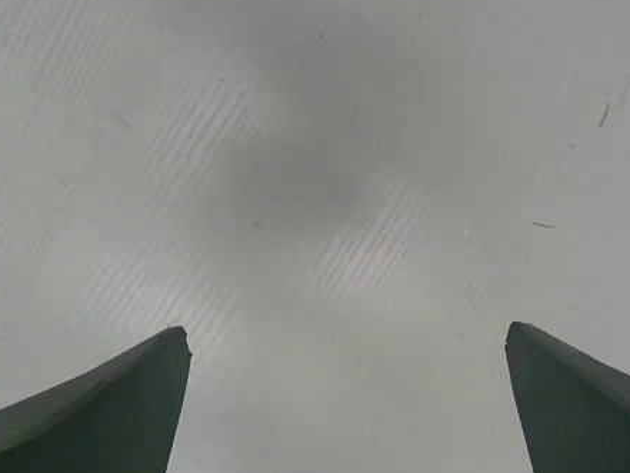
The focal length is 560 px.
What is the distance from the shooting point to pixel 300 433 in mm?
322

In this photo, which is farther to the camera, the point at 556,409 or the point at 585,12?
the point at 585,12

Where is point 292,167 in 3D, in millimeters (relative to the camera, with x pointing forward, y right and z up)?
(291, -11, 35)

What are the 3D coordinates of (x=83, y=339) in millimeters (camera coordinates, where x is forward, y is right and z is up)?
(303, -124, -56)

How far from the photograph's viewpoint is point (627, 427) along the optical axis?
3.17 inches

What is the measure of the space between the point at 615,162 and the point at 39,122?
30.2 centimetres

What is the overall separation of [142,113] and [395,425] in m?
0.22

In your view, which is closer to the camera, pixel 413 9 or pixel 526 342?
pixel 526 342

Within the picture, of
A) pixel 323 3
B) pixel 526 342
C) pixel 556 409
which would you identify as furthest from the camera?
pixel 323 3

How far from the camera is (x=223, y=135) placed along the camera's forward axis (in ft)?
0.94

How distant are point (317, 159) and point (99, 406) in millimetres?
209

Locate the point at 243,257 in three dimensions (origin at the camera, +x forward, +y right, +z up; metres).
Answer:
(0.299, -0.037, -0.012)

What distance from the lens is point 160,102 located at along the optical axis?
282 millimetres

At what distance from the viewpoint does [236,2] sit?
0.900 ft

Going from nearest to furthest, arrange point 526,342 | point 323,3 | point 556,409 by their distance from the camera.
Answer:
point 556,409
point 526,342
point 323,3

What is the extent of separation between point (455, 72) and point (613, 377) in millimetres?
219

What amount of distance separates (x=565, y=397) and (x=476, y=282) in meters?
0.21

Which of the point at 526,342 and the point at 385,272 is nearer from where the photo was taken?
the point at 526,342

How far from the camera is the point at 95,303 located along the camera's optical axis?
0.30 metres

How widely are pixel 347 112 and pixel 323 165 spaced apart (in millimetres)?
29

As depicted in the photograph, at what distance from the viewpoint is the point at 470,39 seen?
28.2 centimetres

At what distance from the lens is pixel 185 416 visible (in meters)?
0.32

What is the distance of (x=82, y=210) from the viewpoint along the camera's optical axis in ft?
0.95
